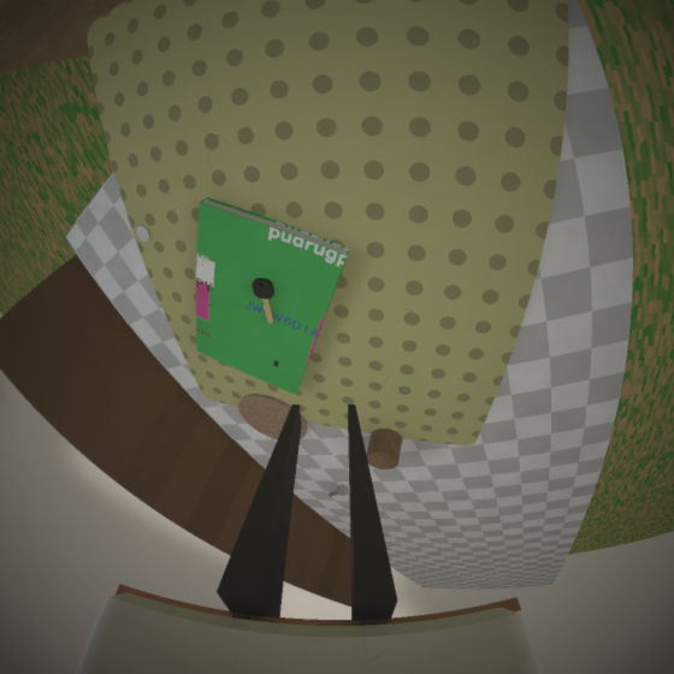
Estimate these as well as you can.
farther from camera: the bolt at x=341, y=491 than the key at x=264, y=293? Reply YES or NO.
YES

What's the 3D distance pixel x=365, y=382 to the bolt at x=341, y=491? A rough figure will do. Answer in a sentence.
The Euclidean distance from pixel x=365, y=382 to the bolt at x=341, y=491 measures 276 mm.

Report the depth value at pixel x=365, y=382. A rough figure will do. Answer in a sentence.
Pixel x=365, y=382 has a depth from the camera of 345 mm.

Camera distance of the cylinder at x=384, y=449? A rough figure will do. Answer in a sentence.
Relative to the camera, the cylinder at x=384, y=449 sits at a depth of 367 mm.

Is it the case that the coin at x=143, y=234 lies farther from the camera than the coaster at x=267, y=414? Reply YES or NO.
NO

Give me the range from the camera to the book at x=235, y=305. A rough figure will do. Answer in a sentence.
The camera sees the book at x=235, y=305 at a depth of 304 mm.

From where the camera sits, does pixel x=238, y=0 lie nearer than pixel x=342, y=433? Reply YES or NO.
YES

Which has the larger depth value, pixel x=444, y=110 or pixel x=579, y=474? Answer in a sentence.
Between pixel x=444, y=110 and pixel x=579, y=474, the one lying at greater depth is pixel x=579, y=474.

